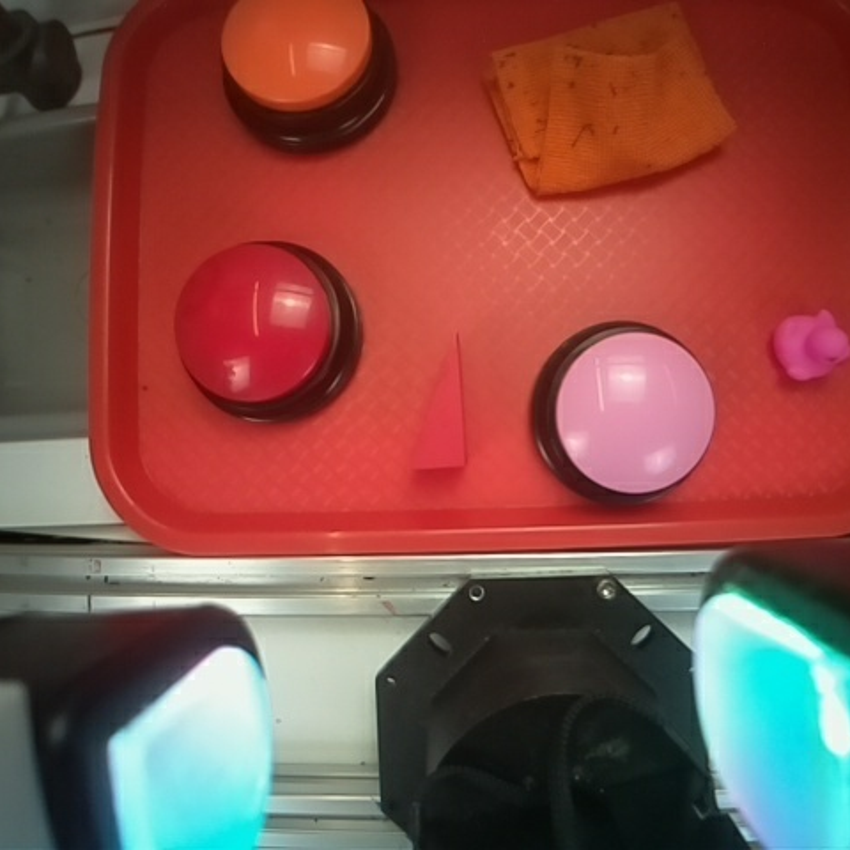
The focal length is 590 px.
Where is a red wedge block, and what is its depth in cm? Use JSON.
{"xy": [443, 420], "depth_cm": 26.7}
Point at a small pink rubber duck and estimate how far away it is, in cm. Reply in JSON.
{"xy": [810, 346], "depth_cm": 26.5}
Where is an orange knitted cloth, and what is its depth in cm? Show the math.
Location: (604, 98)
Opposite edges: (504, 133), (707, 75)
Size in the image = sqrt((707 - 504)**2 + (133 - 75)**2) = 211 px
True size ~ 10.3 cm
Depth = focal length * true size / size in the image = 590 * 10.3 / 211 = 28.8 cm
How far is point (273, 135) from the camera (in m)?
0.28
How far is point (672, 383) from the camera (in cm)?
24.8
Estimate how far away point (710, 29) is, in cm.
28.7
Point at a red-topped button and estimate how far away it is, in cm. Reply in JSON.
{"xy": [268, 328], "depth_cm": 25.0}
